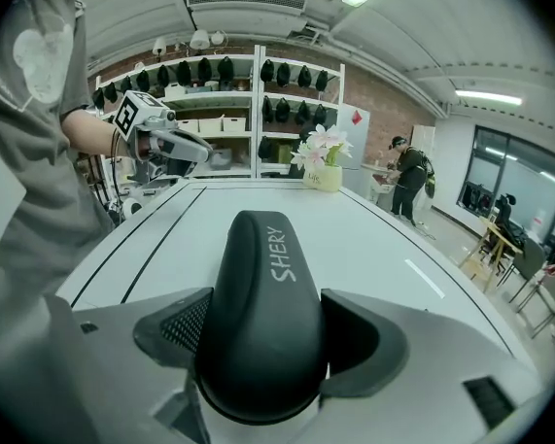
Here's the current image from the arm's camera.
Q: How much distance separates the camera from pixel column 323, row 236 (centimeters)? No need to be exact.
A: 23 centimeters
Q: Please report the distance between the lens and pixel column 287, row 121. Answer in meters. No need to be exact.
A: 1.43 meters
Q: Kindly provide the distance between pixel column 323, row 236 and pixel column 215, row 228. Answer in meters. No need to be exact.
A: 0.18 meters
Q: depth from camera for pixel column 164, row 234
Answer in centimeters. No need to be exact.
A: 20 centimeters
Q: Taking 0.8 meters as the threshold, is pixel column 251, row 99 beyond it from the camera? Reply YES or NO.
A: YES
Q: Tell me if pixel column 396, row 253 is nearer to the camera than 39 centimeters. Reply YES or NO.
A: YES
